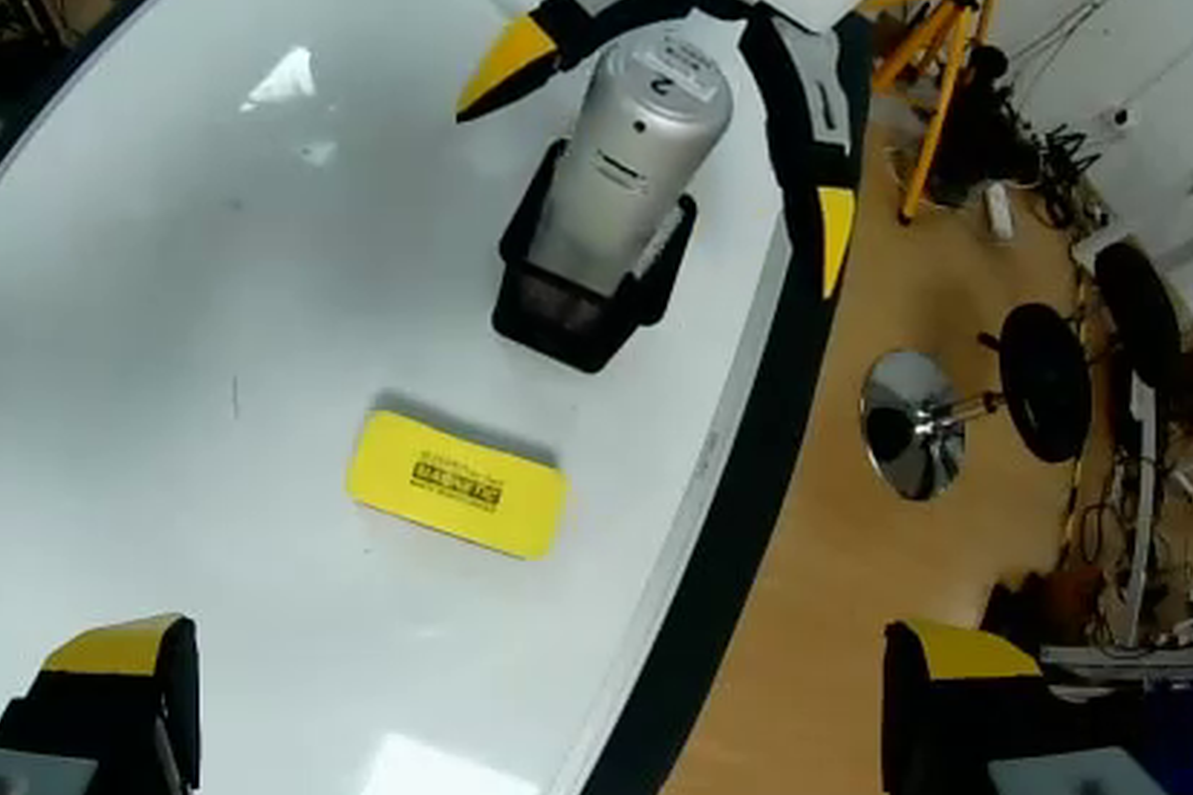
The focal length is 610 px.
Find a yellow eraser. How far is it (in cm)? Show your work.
Position in the image: (498, 498)
Endpoints: (359, 451), (555, 519)
Span in pixels = sqrt((555 - 359)**2 + (519 - 451)**2) = 207 px
True span ~ 10.6 cm
Depth = focal length * true span / span in pixels = 610 * 10.6 / 207 = 31.2 cm
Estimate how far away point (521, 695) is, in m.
0.300
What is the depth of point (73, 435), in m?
0.293
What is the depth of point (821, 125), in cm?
22.7
